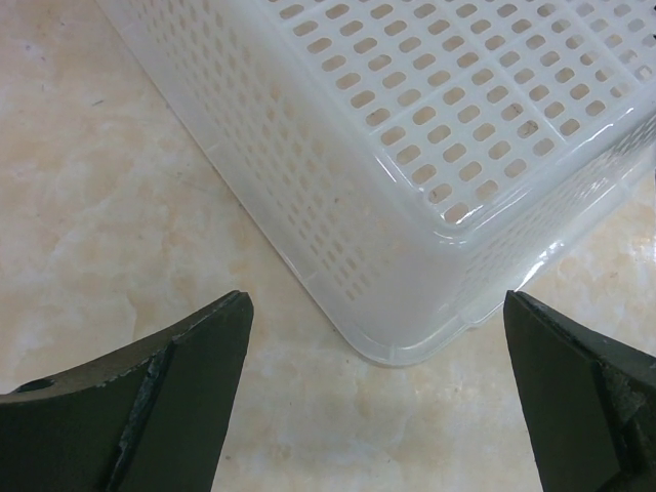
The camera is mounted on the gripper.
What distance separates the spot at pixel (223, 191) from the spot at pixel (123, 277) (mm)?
72 millimeters

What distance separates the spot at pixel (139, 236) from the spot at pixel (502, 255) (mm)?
197 millimeters

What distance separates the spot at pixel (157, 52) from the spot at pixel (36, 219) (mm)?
122 millimeters

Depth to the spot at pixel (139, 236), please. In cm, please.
26.1 centimeters

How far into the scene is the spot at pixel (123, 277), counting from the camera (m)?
0.256 meters

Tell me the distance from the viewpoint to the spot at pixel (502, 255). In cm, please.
20.1 centimeters

